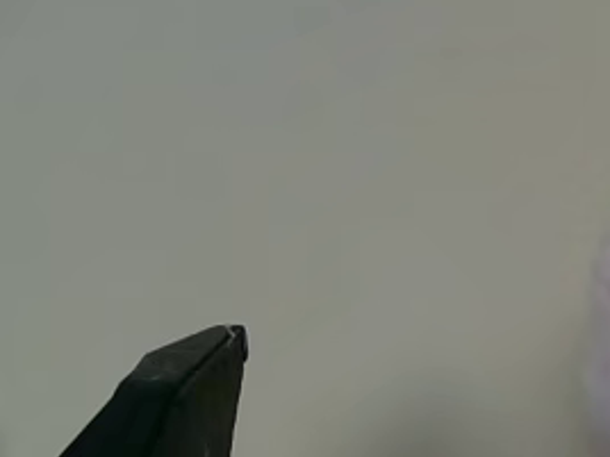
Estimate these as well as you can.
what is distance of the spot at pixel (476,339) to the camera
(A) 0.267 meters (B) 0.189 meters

(B) 0.189 meters

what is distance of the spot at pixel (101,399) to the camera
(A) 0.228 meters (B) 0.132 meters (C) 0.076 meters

(A) 0.228 meters

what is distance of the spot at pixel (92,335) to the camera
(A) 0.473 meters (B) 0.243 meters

(B) 0.243 meters

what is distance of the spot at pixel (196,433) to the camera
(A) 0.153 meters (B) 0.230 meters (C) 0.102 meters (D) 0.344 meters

(C) 0.102 meters

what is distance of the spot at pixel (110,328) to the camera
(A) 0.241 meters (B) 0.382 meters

(A) 0.241 meters

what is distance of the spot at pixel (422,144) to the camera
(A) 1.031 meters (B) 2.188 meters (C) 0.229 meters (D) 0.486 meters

(C) 0.229 meters

